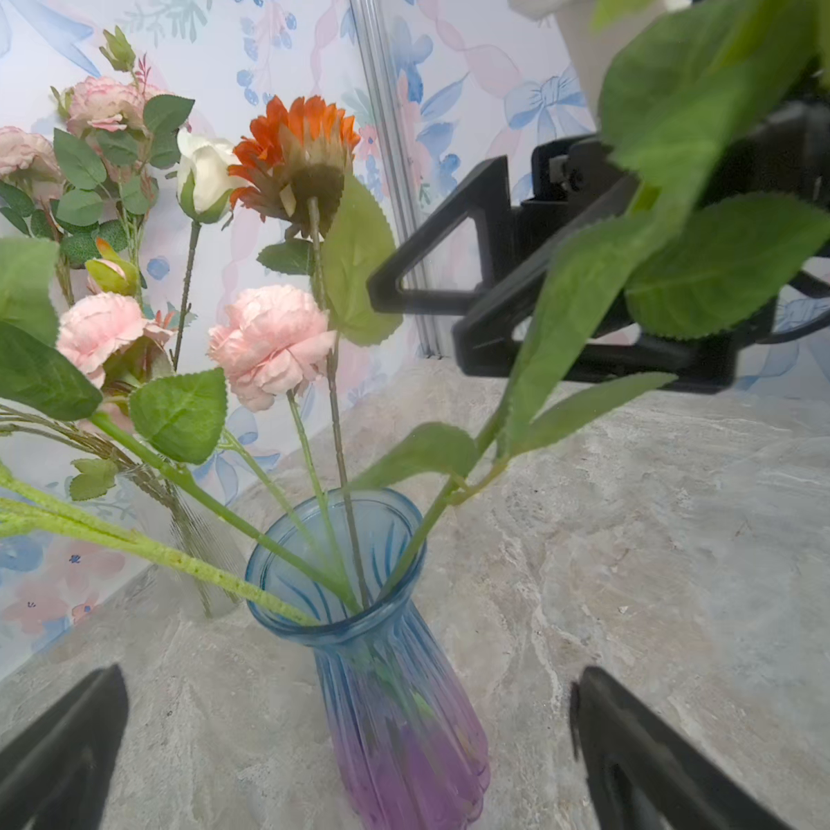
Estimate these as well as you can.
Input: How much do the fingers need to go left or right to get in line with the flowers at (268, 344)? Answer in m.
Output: left: 0.04 meters
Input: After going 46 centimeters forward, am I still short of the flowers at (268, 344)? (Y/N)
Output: N
